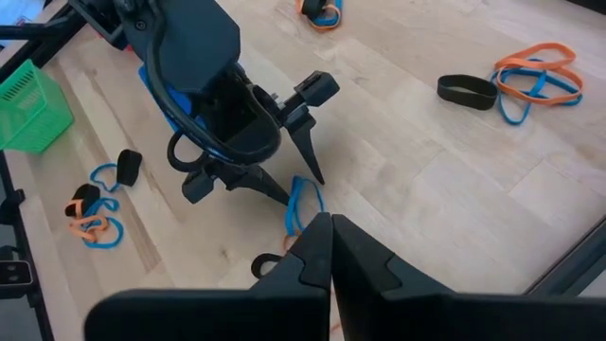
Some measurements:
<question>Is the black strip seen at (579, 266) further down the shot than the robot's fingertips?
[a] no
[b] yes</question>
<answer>b</answer>
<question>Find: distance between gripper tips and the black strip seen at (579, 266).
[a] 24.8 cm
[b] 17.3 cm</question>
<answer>a</answer>
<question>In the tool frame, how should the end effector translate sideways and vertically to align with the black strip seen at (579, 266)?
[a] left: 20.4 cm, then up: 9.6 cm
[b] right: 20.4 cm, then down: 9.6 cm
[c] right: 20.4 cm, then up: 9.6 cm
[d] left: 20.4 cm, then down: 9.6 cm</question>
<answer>b</answer>
